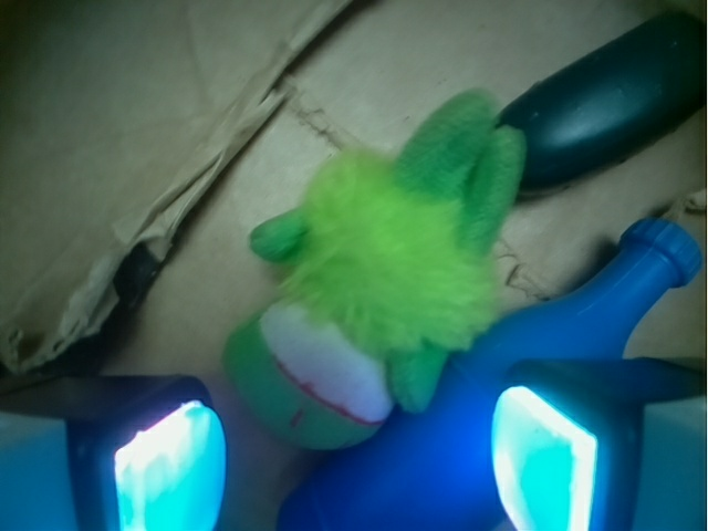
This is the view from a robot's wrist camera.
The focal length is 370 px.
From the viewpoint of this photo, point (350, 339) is 2.5 inches away.
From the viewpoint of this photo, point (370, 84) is 3.6 inches away.
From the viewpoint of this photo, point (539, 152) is 2.9 inches away.
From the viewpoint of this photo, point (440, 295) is 2.4 inches away.
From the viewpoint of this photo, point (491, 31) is 3.5 inches away.
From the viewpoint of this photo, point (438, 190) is 2.5 inches away.
